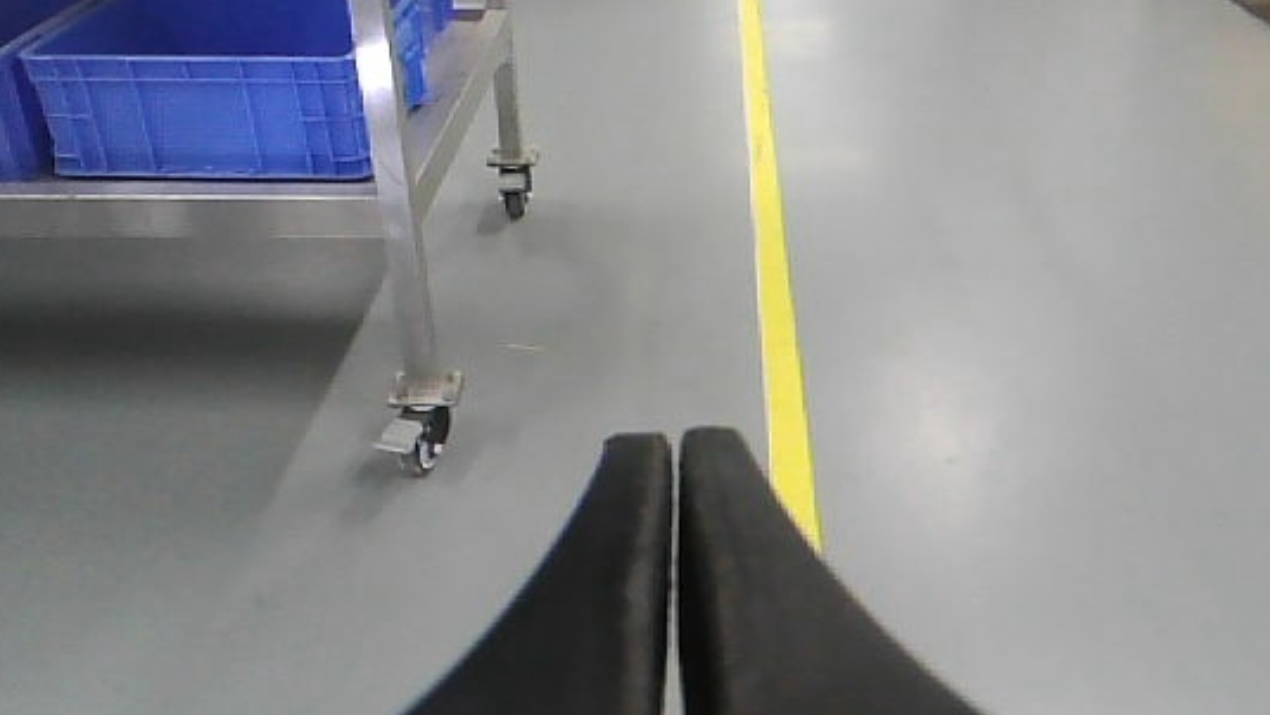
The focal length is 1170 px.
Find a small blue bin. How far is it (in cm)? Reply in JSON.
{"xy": [183, 81], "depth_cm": 144.0}
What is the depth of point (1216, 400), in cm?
166.9
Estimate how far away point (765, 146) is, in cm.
248.4
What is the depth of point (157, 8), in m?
1.71
